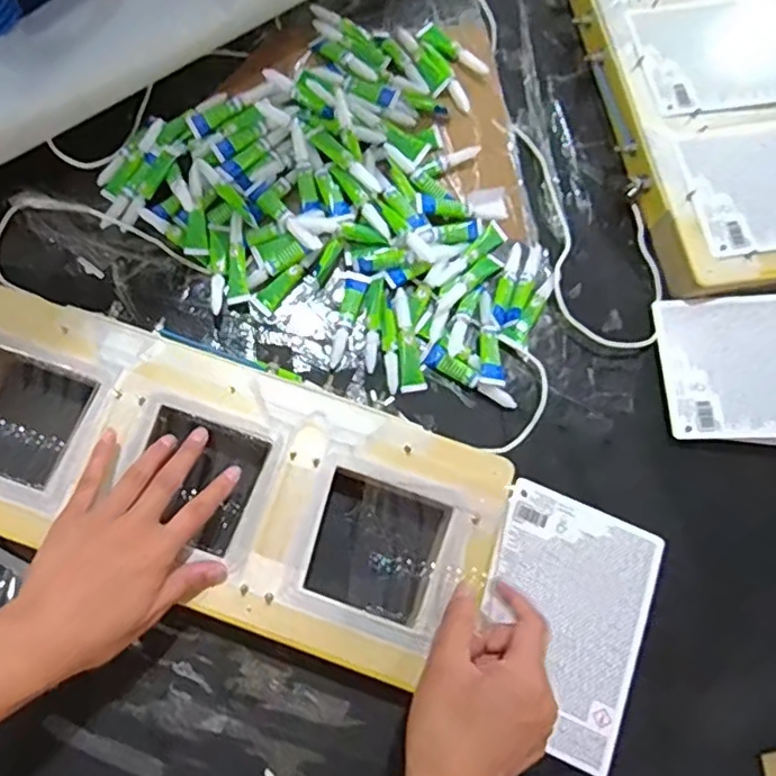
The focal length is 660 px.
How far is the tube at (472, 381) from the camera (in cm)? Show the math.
Opposite edges: (425, 350), (513, 410)
Physical span: about 8.4 cm
Apparent span = sqrt((513 - 425)^2 + (410 - 350)^2) = 107 px
Distance from the camera = focal length * physical span / apparent span = 660 * 8.4 / 107 = 51.8 cm
